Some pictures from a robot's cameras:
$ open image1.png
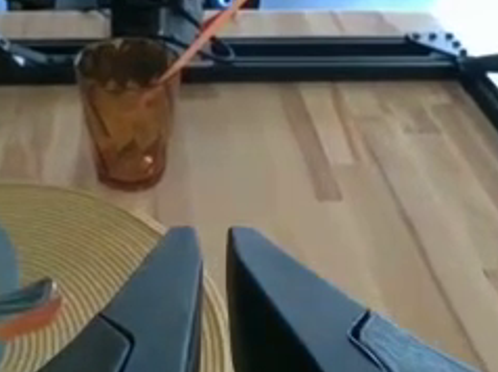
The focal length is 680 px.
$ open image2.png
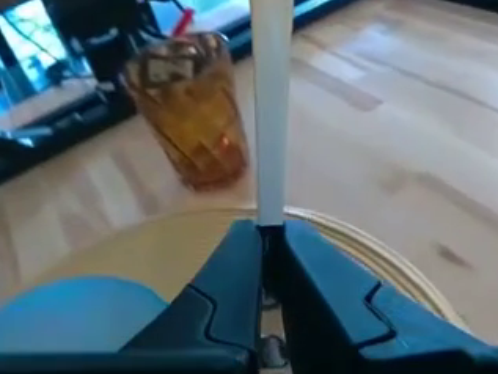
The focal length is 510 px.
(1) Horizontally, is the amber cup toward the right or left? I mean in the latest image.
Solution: left
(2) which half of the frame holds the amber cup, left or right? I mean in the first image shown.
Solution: left
